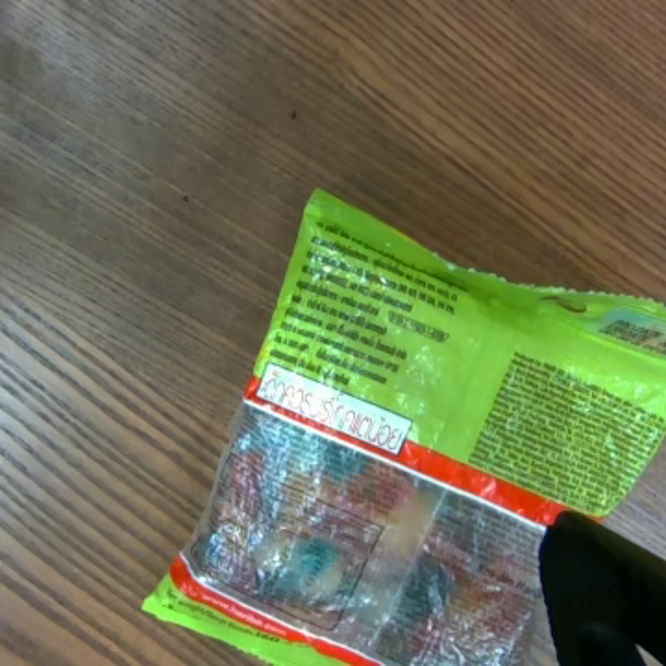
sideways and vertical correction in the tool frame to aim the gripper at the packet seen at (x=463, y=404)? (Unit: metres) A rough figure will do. 0.07 metres to the right, 0.03 metres down
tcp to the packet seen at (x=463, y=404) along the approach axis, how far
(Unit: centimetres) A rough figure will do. about 9 centimetres
